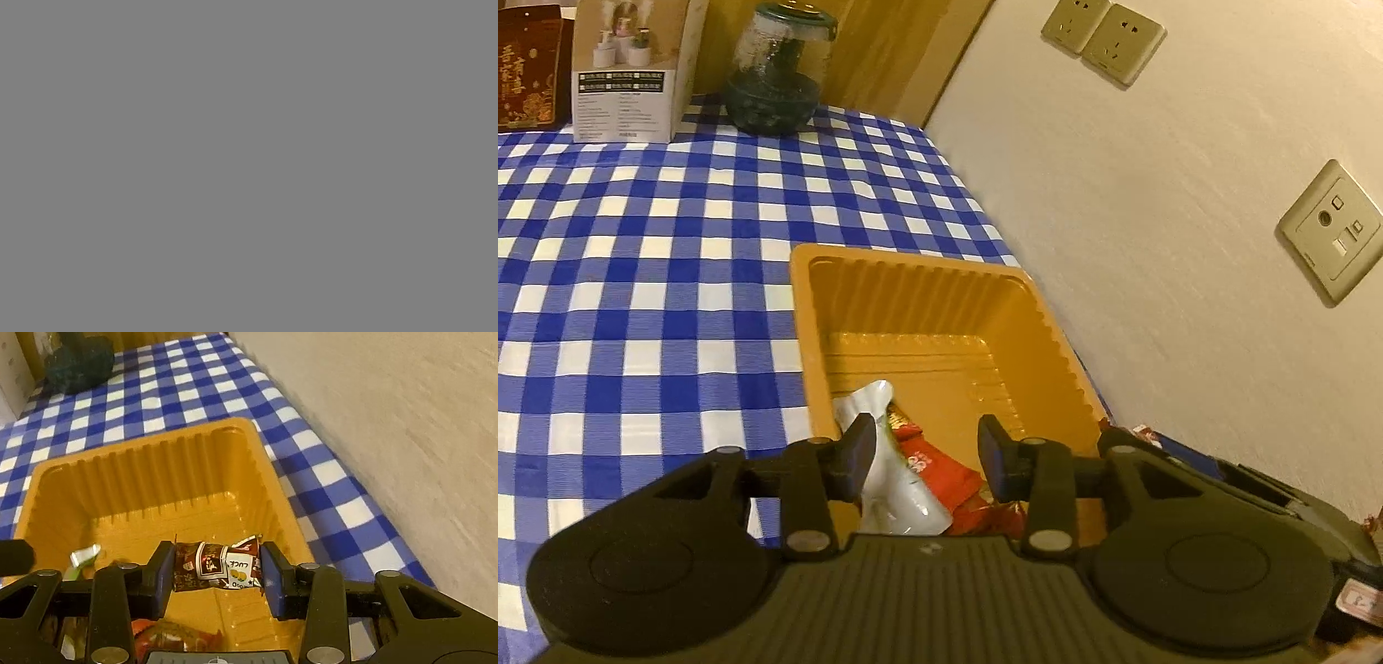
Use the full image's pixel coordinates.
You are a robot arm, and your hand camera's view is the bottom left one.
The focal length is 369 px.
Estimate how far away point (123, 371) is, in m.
0.619
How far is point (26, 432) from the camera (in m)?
0.515
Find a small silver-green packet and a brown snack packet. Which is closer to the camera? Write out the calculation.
Small silver-green packet: at (84, 556), depth ≈ 27.7 cm
Brown snack packet: at (216, 565), depth ≈ 13.4 cm
Comparison: 13.4 < 27.7
Answer: brown snack packet
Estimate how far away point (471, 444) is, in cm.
18.6
